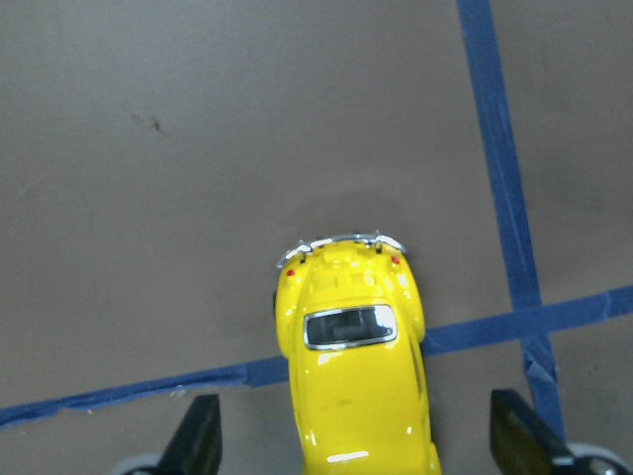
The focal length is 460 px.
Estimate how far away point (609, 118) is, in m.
0.149
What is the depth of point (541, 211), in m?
0.155
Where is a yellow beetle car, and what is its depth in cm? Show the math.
Location: (348, 306)
Opposite edges: (289, 366), (420, 351)
Size in pixels = √((420 - 289)² + (366 - 351)²) = 132 px
Real size ≈ 4.0 cm
Depth = focal length × real size / size in pixels = 460 × 4.0 / 132 = 13.9 cm
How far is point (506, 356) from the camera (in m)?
0.163
